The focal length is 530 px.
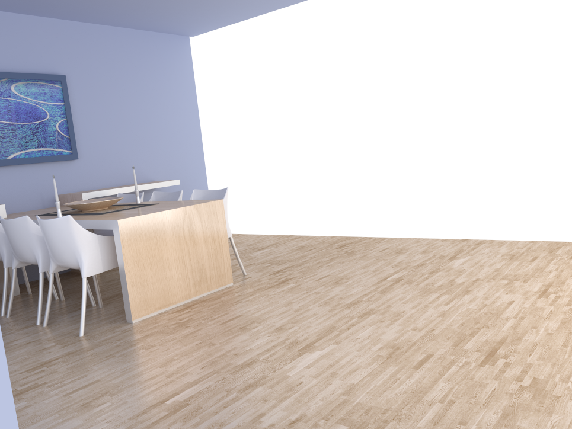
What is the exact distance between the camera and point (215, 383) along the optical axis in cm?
249

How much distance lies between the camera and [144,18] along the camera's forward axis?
5975 millimetres

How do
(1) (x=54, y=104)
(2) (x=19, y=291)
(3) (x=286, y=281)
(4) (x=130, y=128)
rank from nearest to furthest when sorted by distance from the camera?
(3) (x=286, y=281) < (2) (x=19, y=291) < (1) (x=54, y=104) < (4) (x=130, y=128)

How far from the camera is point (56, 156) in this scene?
5.52 m

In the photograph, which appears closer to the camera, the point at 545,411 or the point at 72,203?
the point at 545,411

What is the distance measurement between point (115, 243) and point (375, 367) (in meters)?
1.97

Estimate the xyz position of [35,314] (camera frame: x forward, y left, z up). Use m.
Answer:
(4.08, 1.95, -0.78)

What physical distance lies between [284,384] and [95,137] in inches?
176

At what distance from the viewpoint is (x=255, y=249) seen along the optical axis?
19.1 feet

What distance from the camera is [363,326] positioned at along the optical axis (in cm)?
305

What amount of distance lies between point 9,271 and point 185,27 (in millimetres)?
3602

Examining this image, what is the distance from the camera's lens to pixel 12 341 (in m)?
3.47

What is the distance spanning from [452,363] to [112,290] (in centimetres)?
315

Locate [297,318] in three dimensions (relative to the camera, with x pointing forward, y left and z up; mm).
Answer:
(3327, -71, -660)

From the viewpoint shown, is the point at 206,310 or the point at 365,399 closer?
the point at 365,399

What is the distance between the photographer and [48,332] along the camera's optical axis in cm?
359

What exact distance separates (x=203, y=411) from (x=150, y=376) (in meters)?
0.54

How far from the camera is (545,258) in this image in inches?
163

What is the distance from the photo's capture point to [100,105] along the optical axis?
6.01 metres

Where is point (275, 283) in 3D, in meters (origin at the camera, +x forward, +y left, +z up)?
(4.26, 0.08, -0.56)

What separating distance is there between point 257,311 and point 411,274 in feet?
4.26

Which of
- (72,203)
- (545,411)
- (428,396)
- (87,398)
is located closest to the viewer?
(545,411)

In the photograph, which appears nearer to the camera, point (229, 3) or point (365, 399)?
point (365, 399)
